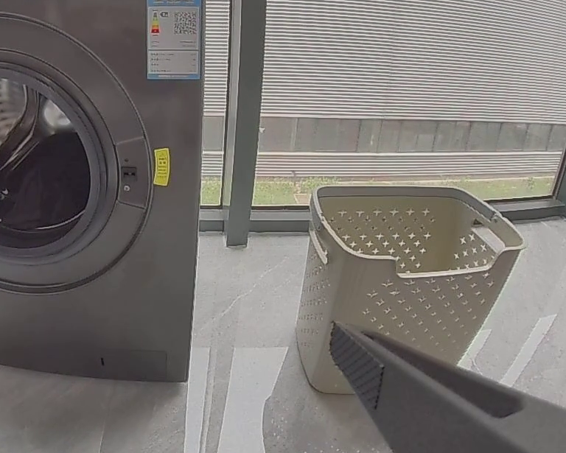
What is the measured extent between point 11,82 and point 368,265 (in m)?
0.603

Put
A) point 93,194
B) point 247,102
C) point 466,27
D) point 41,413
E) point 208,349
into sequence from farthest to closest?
point 466,27
point 247,102
point 208,349
point 41,413
point 93,194

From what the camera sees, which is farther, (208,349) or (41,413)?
(208,349)

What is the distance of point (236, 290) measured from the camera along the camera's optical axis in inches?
40.69

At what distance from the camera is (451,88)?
125.8 centimetres

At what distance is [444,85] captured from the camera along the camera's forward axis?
124.3cm

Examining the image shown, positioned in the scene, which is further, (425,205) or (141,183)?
(425,205)

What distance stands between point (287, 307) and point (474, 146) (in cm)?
92.9

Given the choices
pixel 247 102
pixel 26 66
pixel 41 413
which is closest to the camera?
pixel 26 66

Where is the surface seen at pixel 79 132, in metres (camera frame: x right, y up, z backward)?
(-0.264, 0.120, -0.446)

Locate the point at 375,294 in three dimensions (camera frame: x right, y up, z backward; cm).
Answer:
(15.2, -11.1, -66.2)

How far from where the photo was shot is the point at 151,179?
500mm

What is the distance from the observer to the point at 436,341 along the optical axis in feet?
2.504

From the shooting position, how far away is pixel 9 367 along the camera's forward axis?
25.72 inches

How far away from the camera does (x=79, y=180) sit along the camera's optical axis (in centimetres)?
55.0

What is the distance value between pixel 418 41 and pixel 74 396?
4.292 ft

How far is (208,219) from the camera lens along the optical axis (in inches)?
49.15

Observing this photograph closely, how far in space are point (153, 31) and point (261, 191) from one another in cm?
87.9

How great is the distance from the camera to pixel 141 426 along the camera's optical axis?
65.6cm

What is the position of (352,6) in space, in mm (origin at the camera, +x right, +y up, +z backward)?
(236, 611, -1024)

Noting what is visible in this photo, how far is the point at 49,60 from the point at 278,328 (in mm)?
769

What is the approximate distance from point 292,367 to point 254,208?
57.4cm

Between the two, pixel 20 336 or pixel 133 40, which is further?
pixel 20 336
